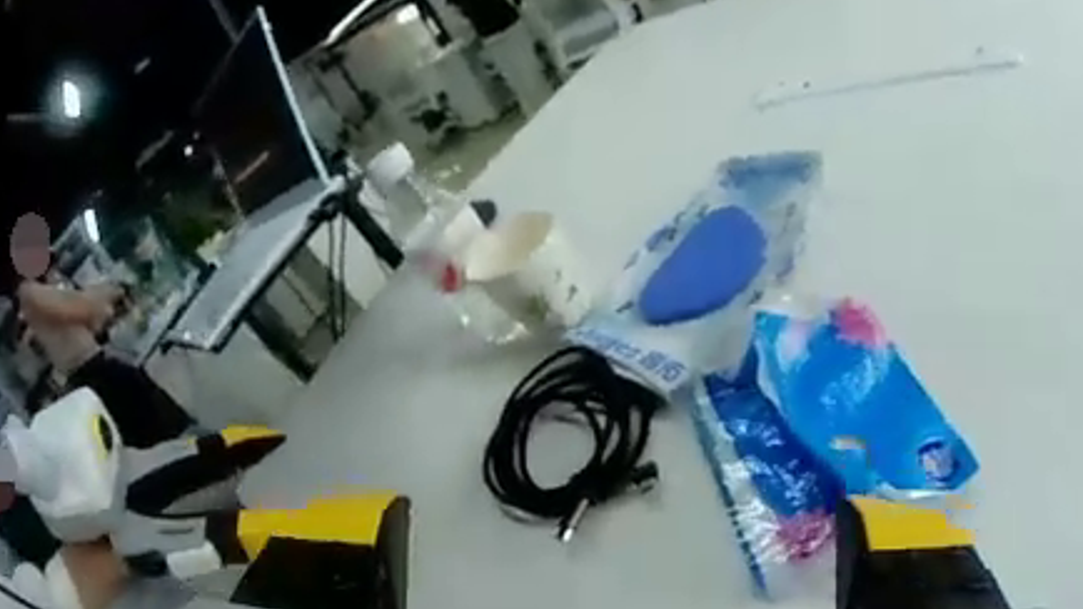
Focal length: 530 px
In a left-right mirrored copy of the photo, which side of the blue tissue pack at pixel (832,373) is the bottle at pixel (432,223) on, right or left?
right

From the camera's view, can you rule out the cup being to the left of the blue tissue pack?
no

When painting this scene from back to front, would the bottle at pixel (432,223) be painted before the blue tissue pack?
yes

